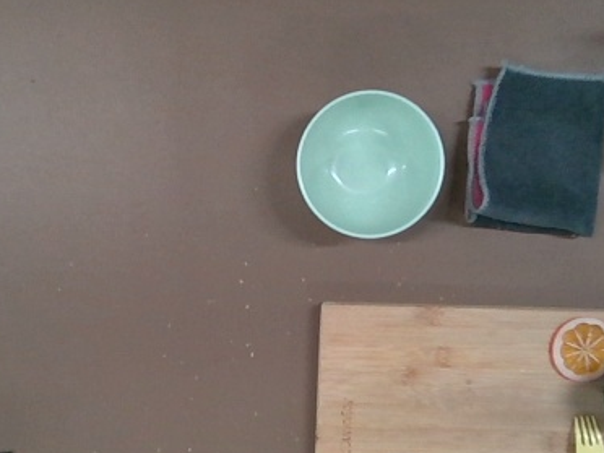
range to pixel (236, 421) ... 23in
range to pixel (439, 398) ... 23in
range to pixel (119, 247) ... 22in
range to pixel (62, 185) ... 22in
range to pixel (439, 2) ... 22in
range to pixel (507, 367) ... 23in
